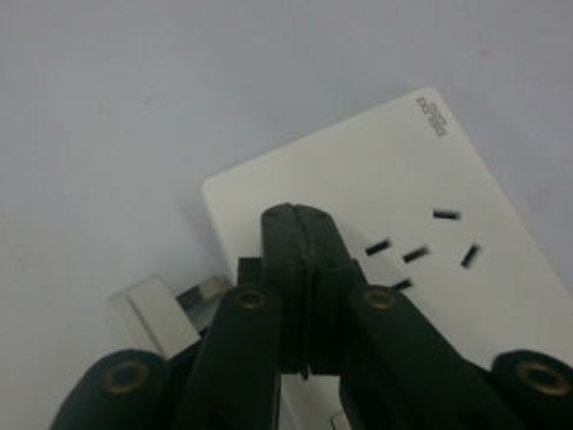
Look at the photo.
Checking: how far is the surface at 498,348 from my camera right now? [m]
~0.108 meters.
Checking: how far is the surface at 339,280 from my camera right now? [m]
~0.073 meters.
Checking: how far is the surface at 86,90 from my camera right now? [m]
~0.156 meters.
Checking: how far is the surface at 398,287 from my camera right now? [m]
~0.112 meters.
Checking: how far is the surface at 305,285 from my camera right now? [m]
~0.075 meters.
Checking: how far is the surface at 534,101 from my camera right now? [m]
~0.156 meters.
